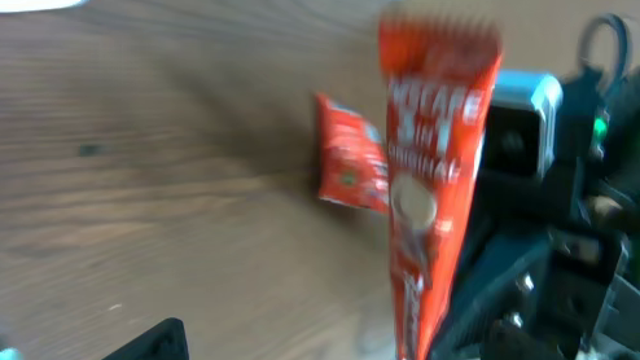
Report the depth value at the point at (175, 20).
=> 18.9 inches
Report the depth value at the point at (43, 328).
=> 11.3 inches
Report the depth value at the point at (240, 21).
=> 22.1 inches
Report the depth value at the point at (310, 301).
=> 18.2 inches
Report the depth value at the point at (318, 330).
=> 17.9 inches
